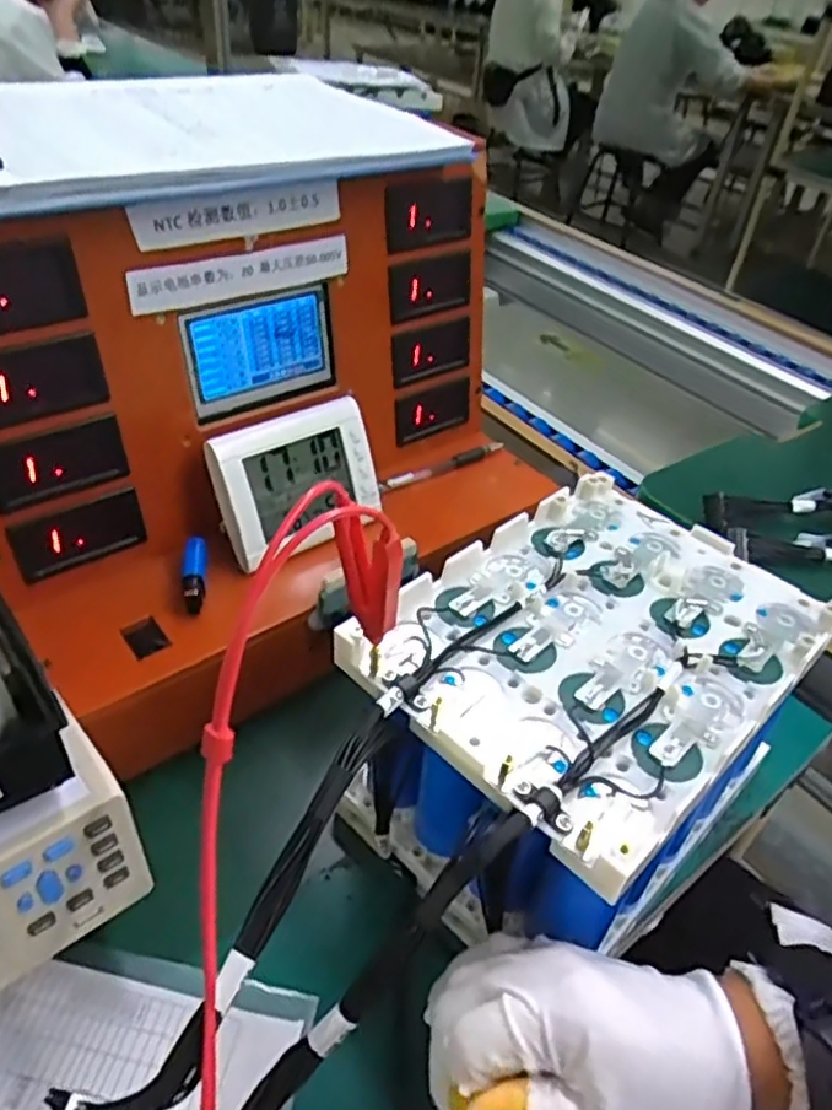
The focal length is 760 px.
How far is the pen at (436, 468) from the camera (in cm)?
62.2
